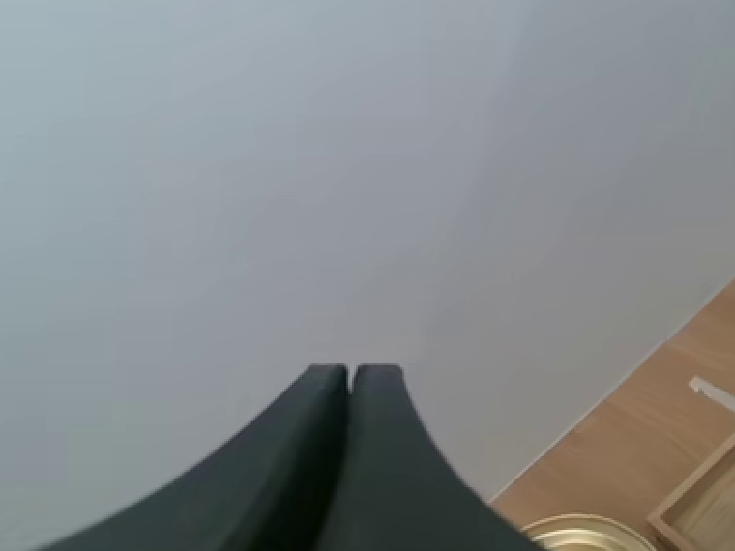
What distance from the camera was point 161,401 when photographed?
0.568 meters

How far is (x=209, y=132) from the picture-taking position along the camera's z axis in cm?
51.4

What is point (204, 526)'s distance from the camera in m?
0.070

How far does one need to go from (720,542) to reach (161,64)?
51.1cm

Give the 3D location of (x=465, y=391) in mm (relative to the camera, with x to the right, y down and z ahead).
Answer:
(86, 100, 666)

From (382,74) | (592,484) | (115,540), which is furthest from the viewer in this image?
(592,484)

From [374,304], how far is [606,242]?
0.226 meters

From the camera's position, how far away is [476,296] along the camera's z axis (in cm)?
63.9

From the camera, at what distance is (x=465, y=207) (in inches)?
23.86

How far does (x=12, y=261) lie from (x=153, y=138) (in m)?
0.117

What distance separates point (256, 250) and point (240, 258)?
12mm

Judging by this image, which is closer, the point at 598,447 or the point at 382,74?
the point at 382,74

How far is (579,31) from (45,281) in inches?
17.29

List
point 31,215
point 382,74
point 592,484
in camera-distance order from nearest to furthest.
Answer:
point 31,215 < point 382,74 < point 592,484

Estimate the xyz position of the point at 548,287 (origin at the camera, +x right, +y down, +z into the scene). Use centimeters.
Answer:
(16.0, 1.0, 66.3)

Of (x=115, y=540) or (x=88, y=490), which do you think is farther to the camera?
(x=88, y=490)

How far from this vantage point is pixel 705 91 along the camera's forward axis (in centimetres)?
65.7

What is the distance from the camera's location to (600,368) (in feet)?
2.339

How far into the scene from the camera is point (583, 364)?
27.74 inches

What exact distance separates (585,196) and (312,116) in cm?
25.8

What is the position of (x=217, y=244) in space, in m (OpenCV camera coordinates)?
(-0.105, -0.023, 0.543)

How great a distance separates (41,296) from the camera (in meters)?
0.511
